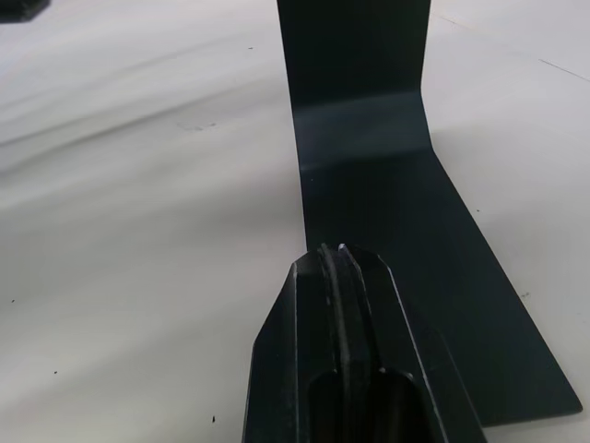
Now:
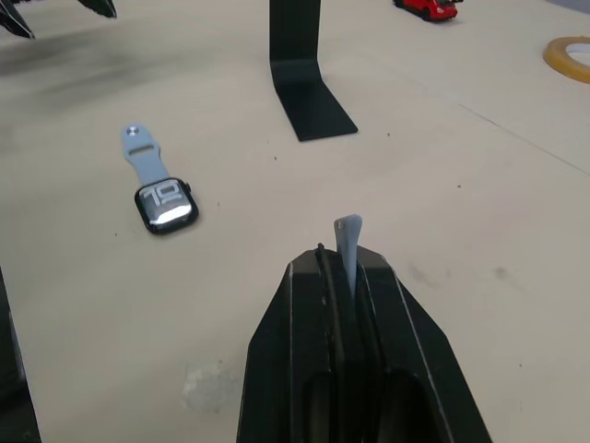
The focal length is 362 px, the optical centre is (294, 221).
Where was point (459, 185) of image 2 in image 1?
out of view
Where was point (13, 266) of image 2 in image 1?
out of view
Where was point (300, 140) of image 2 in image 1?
hidden
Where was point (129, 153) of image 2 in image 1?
out of view
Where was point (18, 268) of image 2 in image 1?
out of view
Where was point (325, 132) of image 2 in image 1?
hidden
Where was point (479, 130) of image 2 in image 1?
out of view
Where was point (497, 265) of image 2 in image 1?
out of view
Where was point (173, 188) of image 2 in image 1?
out of view
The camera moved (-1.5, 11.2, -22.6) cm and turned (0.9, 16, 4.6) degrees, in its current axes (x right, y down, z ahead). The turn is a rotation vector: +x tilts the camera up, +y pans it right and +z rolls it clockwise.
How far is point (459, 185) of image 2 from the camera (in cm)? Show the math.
Match in image 1: out of view, so can't triangulate
Estimated depth: about 27.9 cm
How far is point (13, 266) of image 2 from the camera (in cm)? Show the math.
Match in image 1: out of view, so can't triangulate
Estimated depth: about 21.8 cm
